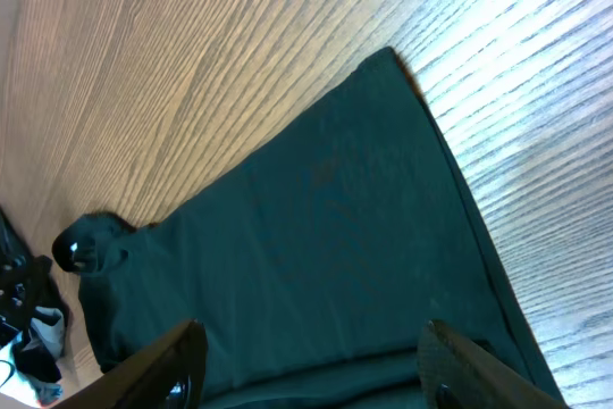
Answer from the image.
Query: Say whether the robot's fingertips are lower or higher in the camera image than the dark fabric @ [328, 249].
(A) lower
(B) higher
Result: (A)
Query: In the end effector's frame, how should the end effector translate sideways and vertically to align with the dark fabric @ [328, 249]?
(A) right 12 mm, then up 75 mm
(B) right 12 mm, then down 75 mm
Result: (B)
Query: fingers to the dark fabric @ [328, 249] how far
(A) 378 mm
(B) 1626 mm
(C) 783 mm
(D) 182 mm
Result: (D)
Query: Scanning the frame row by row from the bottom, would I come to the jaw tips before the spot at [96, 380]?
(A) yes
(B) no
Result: (B)
